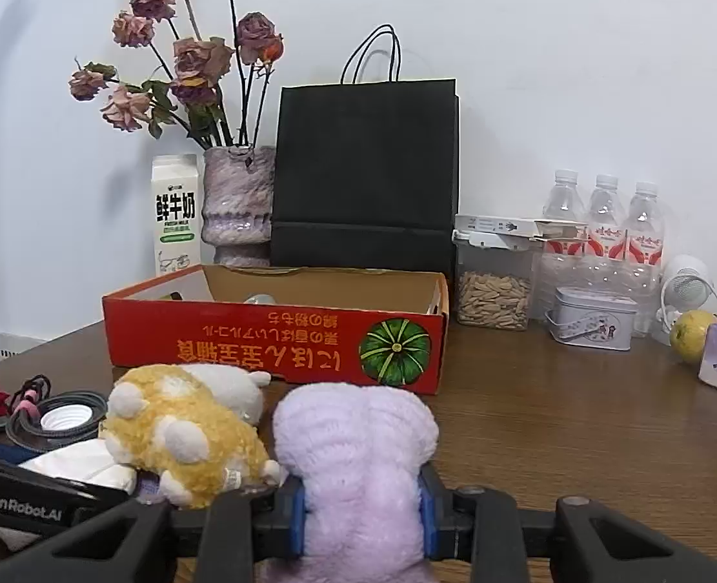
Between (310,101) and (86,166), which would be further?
(86,166)

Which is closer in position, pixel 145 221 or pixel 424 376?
pixel 424 376

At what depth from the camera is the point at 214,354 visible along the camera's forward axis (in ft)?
1.362

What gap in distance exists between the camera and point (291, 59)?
73.5 centimetres

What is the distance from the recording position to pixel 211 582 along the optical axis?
58mm

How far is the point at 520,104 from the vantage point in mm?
651

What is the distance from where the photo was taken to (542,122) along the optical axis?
64.7cm

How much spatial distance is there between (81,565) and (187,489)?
16.6 cm

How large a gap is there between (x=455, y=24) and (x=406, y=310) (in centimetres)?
45.4

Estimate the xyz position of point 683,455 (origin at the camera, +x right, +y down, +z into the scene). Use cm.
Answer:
(24.4, 11.4, 28.2)

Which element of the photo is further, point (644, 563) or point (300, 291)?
point (300, 291)

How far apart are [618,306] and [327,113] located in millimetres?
456

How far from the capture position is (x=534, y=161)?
662 millimetres

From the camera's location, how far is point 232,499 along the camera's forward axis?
0.088 metres

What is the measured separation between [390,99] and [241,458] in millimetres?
515

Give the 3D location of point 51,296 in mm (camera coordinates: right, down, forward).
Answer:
(-741, -13, 991)

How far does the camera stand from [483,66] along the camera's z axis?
0.656 meters

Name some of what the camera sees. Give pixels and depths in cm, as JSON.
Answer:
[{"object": "open red cardboard box", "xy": [272, 336], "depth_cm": 40.2}, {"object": "plush toy", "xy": [188, 432], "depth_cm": 21.1}]
